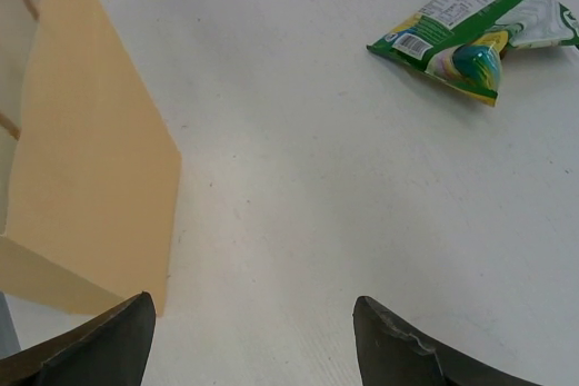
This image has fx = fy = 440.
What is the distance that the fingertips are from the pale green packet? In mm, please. Around 353 millimetres
